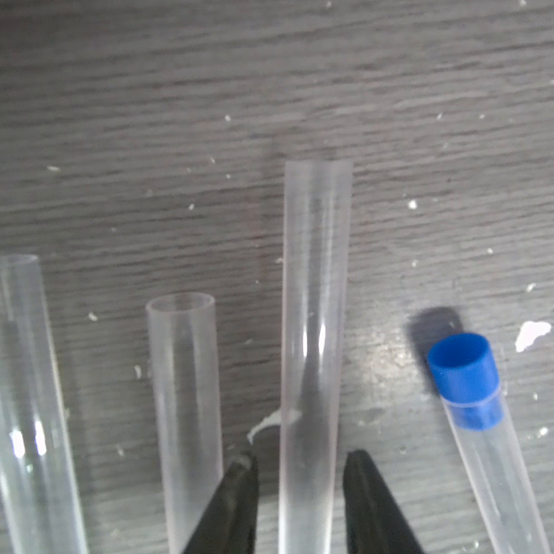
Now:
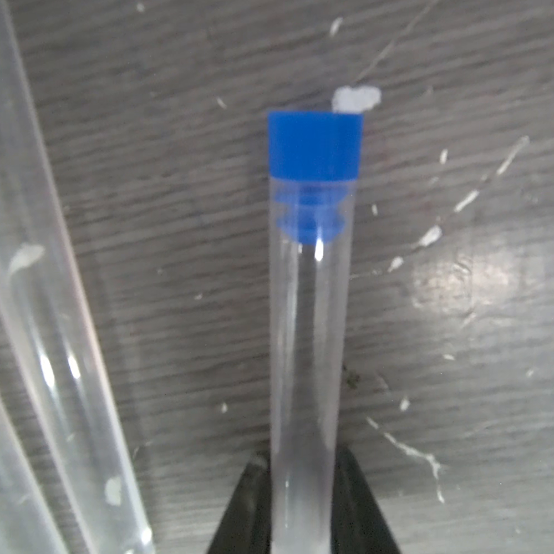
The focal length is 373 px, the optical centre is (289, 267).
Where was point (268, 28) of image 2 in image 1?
[491, 284]
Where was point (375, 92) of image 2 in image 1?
[548, 326]
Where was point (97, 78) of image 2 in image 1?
[374, 303]
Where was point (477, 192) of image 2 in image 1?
out of view
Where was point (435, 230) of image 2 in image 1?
out of view
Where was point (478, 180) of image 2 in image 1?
out of view
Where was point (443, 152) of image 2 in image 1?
out of view
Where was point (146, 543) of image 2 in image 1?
out of view
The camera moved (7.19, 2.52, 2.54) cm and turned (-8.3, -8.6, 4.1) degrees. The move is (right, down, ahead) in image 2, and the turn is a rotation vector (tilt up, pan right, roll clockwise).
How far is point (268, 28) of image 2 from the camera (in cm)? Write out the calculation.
In image 1: (491, 284)
Lens distortion: small, but non-square pixels can throw off triangulation
Depth ≈ 6.5 cm
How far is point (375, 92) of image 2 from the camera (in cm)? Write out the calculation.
In image 1: (548, 326)
Lens distortion: small, but non-square pixels can throw off triangulation
Depth ≈ 6.7 cm
